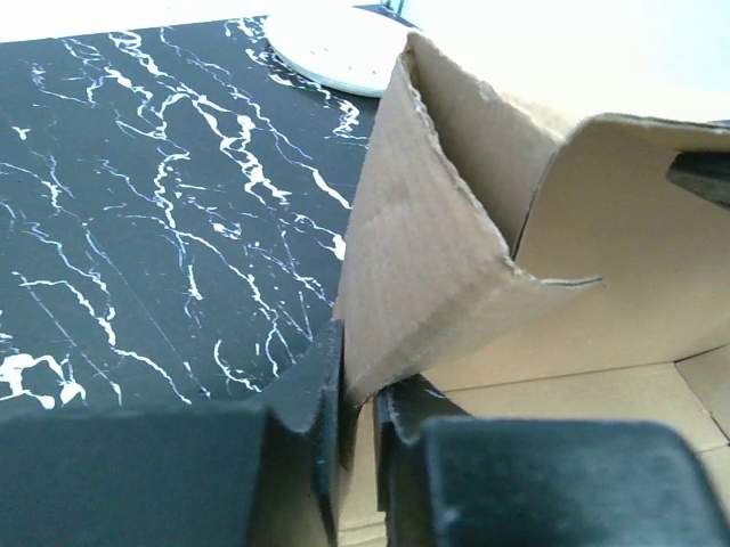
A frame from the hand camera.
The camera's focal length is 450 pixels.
What is the depth value of the surface at (289, 345), in cm? 25.1 cm
Checking: how far is the surface at (47, 375) from my camera right now, in cm? 21.2 cm
What is the distance between the camera and the surface at (613, 482), in cm? 3.2 cm
